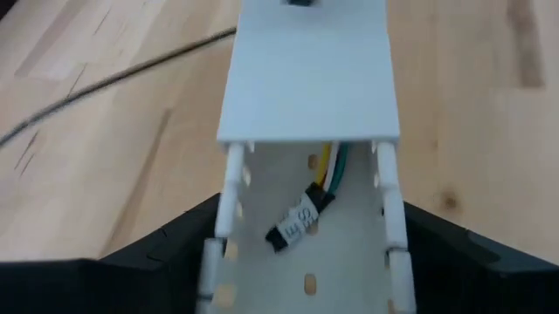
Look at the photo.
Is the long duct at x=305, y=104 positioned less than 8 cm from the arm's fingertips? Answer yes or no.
Yes
